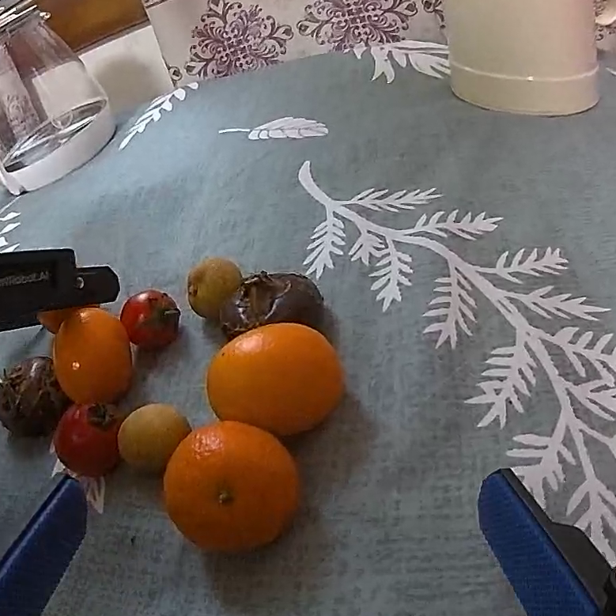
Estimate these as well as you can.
Any idea how wide the larger orange fruit at x=230, y=484 is? (in cm) Return JSON.

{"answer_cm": 4}

Give the depth of the larger orange fruit at x=230, y=484 relative to the camera. (in cm) Return JSON.

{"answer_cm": 12}

